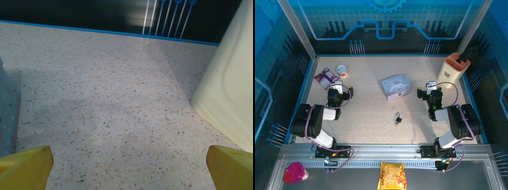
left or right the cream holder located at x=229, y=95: Right.
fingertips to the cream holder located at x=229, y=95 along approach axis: 0.10 m.
